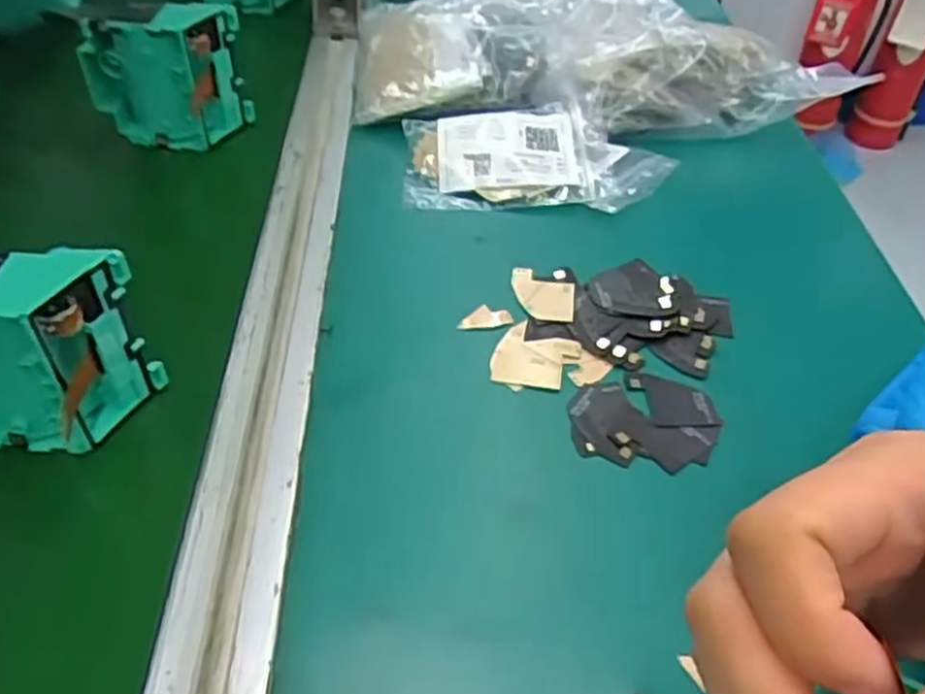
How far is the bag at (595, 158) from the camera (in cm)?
45.4
